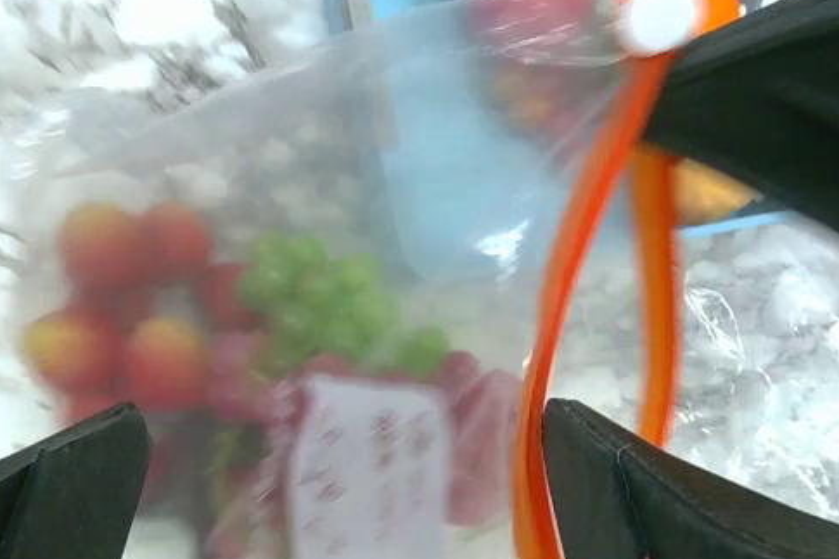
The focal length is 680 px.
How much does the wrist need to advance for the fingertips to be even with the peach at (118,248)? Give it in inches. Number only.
6.6
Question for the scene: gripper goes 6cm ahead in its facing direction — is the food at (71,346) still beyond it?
yep
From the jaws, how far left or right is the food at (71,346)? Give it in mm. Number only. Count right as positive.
-143
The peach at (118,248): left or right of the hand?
left
